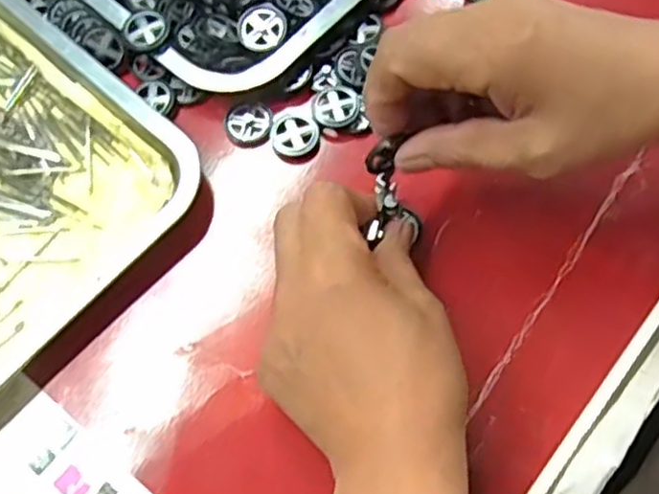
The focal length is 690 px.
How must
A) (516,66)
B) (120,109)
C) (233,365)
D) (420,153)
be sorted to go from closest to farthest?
(516,66), (420,153), (233,365), (120,109)

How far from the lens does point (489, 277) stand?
0.37 meters

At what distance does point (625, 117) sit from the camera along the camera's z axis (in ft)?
0.89

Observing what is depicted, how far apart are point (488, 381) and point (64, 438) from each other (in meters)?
0.21

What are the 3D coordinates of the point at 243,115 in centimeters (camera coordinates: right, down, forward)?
(-4.9, -7.6, 40.1)

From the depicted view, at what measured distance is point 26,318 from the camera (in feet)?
1.18

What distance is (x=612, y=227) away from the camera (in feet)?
1.21

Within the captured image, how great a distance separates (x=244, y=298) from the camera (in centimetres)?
35.9

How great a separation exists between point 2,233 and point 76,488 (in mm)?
145

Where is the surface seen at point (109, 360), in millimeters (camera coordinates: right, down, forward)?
(-111, 57, 351)

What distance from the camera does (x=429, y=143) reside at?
30.7 centimetres

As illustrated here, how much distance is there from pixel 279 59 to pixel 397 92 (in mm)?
128

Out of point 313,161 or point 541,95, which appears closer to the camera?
point 541,95

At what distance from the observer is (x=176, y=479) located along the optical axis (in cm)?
32.5

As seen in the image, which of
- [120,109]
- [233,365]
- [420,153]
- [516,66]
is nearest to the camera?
[516,66]

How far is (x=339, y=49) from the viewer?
1.343 ft

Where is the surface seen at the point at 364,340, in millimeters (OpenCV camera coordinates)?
(14, 37, 271)

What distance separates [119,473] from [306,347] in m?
0.12

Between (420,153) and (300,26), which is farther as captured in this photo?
(300,26)

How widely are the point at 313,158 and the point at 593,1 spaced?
8.69 inches

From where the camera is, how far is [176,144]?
377 millimetres

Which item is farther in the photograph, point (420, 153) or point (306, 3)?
point (306, 3)

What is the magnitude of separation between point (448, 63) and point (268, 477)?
0.674 feet
